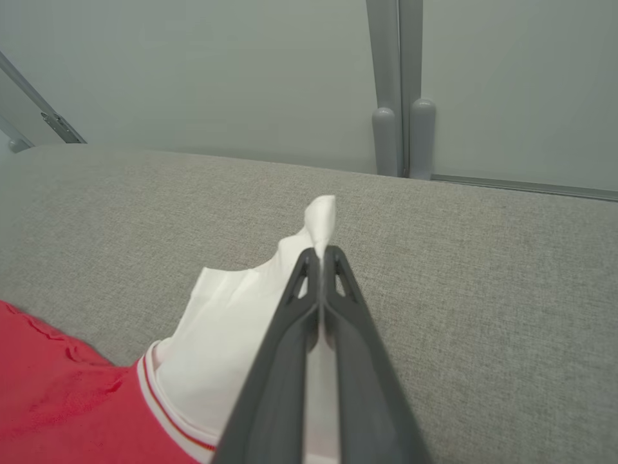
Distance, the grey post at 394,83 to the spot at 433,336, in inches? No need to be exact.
about 16 inches
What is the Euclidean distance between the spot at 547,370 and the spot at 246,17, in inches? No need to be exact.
about 21 inches
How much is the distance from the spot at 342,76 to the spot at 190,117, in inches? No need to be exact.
about 15 inches
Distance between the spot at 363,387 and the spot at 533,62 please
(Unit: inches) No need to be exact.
about 19 inches
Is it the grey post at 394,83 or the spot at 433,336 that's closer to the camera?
the spot at 433,336
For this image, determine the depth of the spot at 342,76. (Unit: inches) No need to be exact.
about 19 inches
